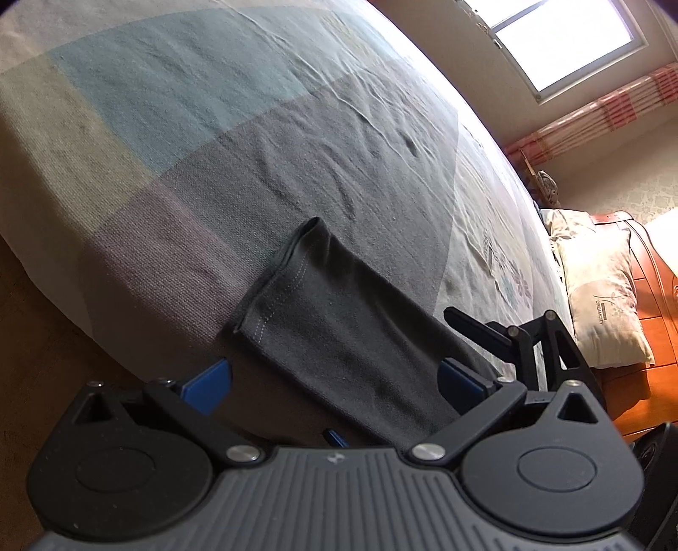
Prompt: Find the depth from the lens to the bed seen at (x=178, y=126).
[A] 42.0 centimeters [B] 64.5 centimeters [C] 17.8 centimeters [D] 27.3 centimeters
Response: C

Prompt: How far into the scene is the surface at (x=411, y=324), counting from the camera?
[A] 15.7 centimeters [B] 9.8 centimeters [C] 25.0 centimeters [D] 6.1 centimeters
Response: C

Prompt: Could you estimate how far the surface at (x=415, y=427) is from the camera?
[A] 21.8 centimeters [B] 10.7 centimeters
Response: A

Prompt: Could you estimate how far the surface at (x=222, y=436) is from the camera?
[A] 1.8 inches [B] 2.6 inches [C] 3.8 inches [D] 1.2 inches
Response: B

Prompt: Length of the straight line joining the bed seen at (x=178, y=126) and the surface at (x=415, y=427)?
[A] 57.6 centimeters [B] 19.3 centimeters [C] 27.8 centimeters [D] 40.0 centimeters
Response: C

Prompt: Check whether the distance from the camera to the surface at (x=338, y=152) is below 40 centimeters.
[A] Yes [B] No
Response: A

